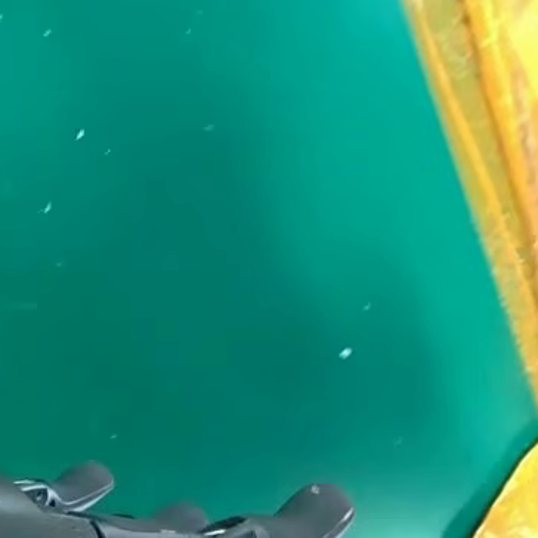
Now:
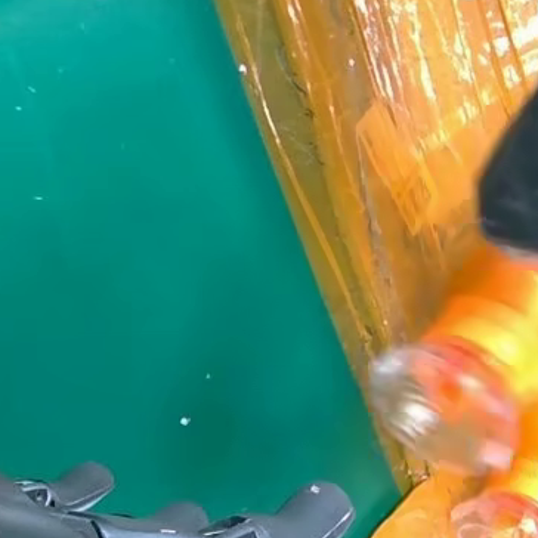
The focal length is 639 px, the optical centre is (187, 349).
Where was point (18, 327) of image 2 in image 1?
[193, 262]
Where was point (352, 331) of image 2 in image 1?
[503, 256]
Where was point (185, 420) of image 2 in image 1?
[346, 352]
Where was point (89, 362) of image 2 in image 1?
[258, 296]
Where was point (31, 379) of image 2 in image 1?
[206, 314]
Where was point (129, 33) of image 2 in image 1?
out of view
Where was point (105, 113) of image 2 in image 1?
[268, 32]
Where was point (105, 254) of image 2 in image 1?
[271, 184]
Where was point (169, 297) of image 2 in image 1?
[330, 226]
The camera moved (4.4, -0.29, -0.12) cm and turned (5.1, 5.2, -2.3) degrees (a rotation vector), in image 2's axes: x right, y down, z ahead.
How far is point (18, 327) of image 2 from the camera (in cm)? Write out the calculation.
Match in image 1: (193, 262)
Lens distortion: small
With the camera's turn undone = (193, 262) rotated by (-5.1, -5.2, 2.3) degrees = (137, 318)
Parallax in x = 137 − 18 = 119 px
Pixels from centre = 137 − 187 = -50 px
Depth = (focal length × move right − pixels from centre × move ahead) ÷ parallax = (639 × 4.4 − (-50) × (-0.12)) ÷ 119 = (2811.6 − 6) ÷ 119 = 2805.6 ÷ 119 = 23.6 cm
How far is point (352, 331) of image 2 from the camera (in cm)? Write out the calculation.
Match in image 1: (503, 256)
Lens distortion: small
With the camera's turn undone = (503, 256) rotated by (-5.1, -5.2, 2.3) degrees = (434, 327)
Parallax in x = 434 − 352 = 82 px
Pixels from centre = 434 − 187 = 247 px
Depth = (focal length × move right − pixels from centre × move ahead) ÷ parallax = (639 × 4.4 − 247 × (-0.12)) ÷ 82 = (2811.6 − (-29.64)) ÷ 82 = 2841.24 ÷ 82 = 34.6 cm
